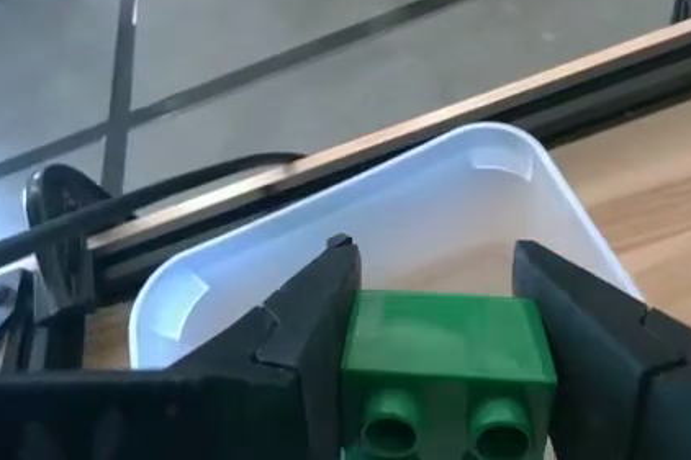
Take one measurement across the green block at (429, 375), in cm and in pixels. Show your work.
Physical size: about 3.0 cm
Edges: (343, 375), (554, 375)
Size in the image = 554 - 343 = 211 px
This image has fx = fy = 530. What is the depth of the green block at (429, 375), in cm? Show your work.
Distance = focal length * physical size / size in the image = 530 * 3.0 / 211 = 7.5 cm
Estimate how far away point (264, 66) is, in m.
1.555
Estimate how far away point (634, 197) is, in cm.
20.6
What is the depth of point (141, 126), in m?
1.533
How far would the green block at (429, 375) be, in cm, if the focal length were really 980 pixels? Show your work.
Distance = focal length * physical size / size in the image = 980 * 3.0 / 211 = 13.9 cm
